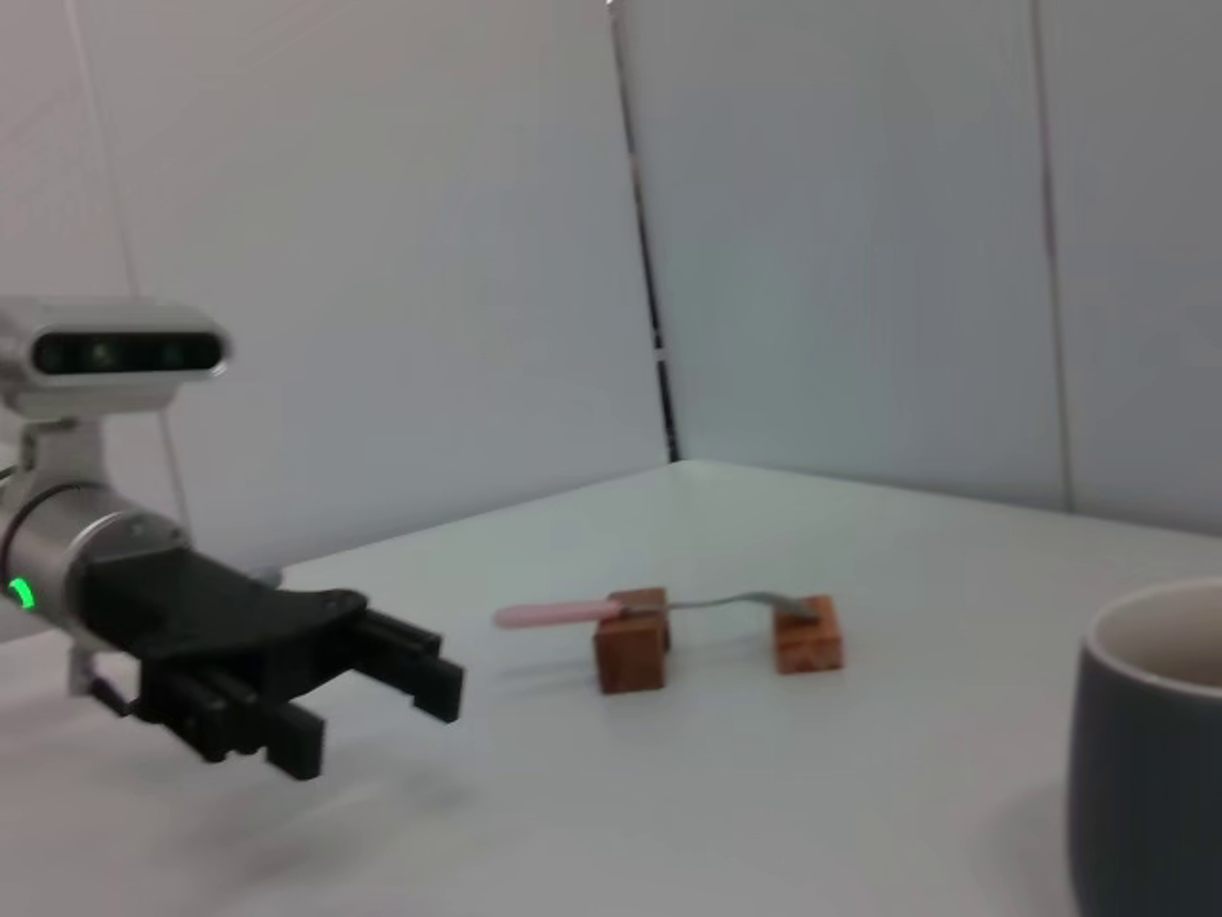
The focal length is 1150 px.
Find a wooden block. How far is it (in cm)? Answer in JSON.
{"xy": [808, 644], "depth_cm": 51.5}
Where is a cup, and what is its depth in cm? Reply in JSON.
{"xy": [1148, 715], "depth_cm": 27.8}
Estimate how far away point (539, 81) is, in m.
0.927
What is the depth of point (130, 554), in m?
0.450
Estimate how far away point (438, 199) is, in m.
0.902
